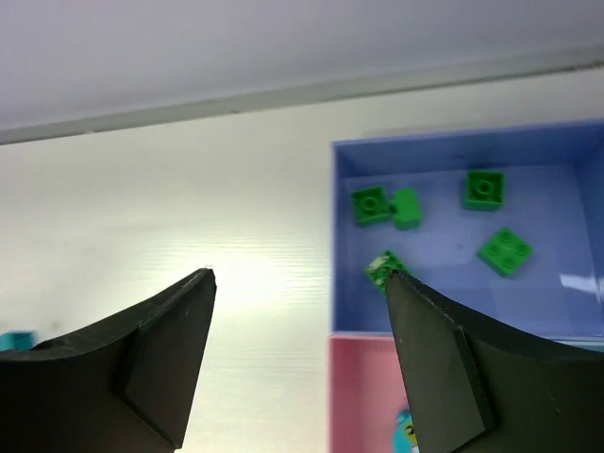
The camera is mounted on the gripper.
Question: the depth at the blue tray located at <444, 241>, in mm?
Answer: About 349 millimeters

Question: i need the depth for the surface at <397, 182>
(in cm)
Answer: About 37.5 centimeters

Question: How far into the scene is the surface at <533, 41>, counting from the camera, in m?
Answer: About 0.393 meters

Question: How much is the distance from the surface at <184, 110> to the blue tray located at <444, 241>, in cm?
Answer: About 34.8 centimeters

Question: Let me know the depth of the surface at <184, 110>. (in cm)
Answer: About 47.4 centimeters

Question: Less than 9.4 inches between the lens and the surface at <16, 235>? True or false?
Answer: False

